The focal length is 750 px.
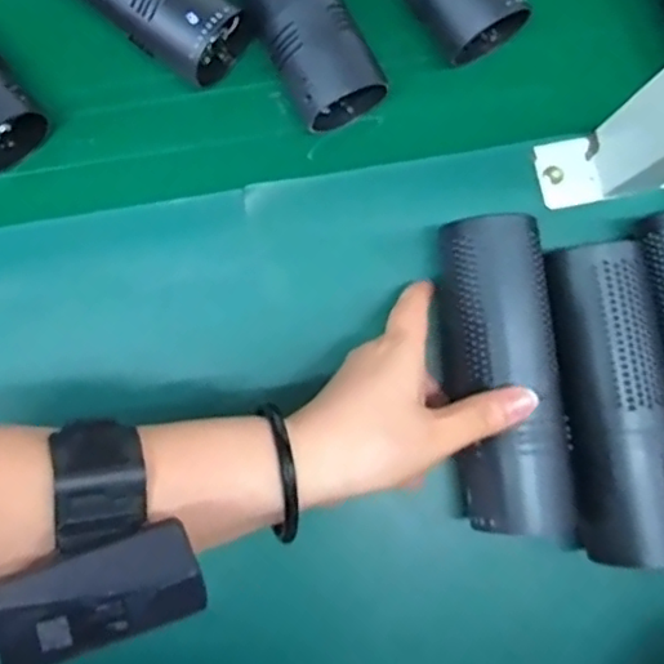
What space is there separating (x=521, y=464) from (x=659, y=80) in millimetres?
198

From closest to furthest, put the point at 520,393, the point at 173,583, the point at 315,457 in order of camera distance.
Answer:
the point at 173,583
the point at 315,457
the point at 520,393

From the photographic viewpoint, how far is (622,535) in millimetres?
396

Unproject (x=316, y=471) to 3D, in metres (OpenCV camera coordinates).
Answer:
(-0.008, 0.058, 0.328)

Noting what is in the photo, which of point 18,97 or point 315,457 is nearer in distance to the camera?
point 315,457

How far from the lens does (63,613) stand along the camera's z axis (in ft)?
0.842

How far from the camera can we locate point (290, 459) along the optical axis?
12.64 inches

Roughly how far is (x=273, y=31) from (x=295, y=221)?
11.2 centimetres

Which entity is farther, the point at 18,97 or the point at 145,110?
the point at 145,110

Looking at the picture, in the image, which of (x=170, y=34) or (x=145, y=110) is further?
(x=145, y=110)

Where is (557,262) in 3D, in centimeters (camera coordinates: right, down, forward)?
(12.1, -3.9, 41.2)

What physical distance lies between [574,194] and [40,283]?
0.327 m

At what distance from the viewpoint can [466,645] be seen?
0.450 m

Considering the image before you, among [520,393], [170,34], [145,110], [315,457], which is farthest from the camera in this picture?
[145,110]

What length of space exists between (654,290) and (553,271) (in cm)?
5.1

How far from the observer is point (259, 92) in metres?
0.465

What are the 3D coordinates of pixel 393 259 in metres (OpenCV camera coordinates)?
(0.036, -0.044, 0.445)

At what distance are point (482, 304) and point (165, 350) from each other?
0.185 meters

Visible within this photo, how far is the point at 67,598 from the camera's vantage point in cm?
25.6

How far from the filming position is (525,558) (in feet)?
1.471

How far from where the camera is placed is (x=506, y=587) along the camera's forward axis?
450mm

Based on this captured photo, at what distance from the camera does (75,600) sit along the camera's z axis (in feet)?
0.843
